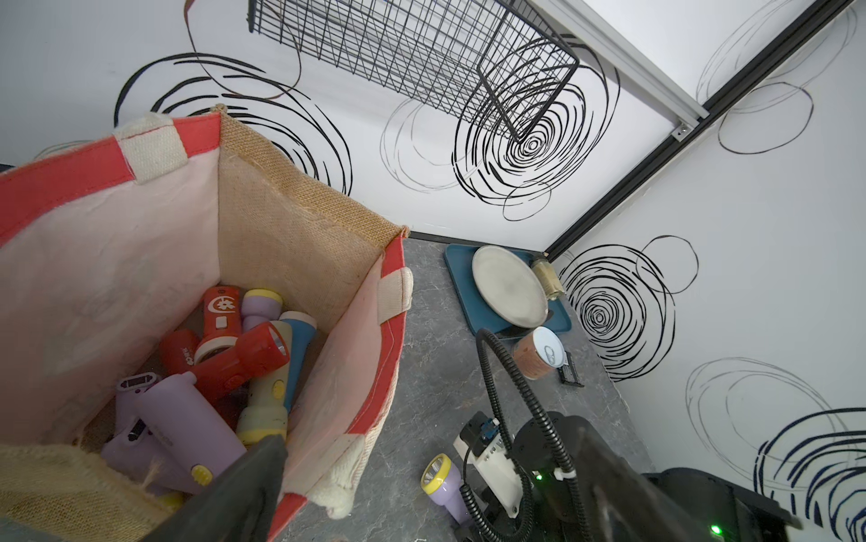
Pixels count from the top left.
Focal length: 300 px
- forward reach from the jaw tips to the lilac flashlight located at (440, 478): 15.8cm
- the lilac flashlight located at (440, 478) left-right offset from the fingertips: right by 1.3cm
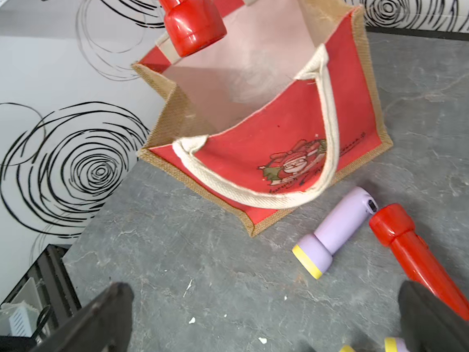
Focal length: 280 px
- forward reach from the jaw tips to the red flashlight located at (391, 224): 18.2cm
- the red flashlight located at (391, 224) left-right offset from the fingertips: right by 14.2cm
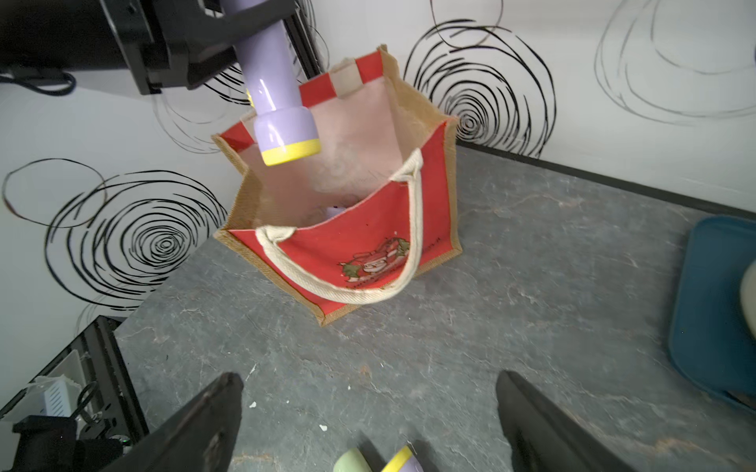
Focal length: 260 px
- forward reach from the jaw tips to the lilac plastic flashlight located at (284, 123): 14.5cm
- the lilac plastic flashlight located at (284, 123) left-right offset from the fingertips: left by 6.5cm
